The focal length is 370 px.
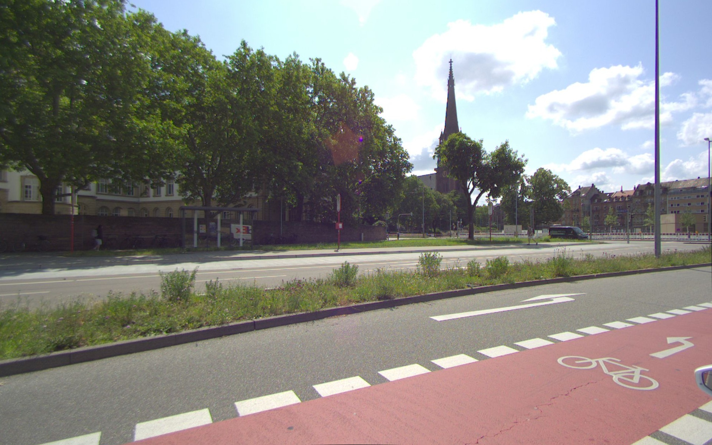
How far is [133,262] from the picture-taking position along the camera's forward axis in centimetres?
1628

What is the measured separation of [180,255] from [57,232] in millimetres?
11329

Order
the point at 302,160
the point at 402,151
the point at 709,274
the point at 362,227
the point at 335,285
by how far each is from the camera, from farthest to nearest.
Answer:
the point at 362,227
the point at 402,151
the point at 302,160
the point at 709,274
the point at 335,285

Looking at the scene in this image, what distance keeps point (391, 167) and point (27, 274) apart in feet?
142

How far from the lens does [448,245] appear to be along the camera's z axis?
86.5 feet

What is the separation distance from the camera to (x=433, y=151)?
3887 centimetres

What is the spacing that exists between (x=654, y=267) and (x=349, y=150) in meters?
27.6

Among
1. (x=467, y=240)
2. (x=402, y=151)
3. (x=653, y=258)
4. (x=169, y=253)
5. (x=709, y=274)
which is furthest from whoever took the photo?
(x=402, y=151)

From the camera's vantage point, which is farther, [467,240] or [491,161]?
[491,161]

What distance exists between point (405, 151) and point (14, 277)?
4291 cm

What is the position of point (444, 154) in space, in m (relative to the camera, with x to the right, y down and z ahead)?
(9.32, -7.32, 39.46)

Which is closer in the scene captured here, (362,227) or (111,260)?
(111,260)

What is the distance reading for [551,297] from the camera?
7604 millimetres

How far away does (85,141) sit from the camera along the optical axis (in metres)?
20.2

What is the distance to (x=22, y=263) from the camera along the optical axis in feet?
48.3

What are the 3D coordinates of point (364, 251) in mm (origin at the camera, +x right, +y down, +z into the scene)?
(342, 1560, 22549)

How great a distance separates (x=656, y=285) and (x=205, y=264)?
15706 millimetres

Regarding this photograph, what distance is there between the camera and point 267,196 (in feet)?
148

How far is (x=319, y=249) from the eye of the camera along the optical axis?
21.5 meters

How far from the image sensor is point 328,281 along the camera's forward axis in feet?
26.8

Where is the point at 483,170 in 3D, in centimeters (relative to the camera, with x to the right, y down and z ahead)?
(1261, -537, 3687)

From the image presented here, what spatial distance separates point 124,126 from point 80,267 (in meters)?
9.53

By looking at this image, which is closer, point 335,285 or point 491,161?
point 335,285
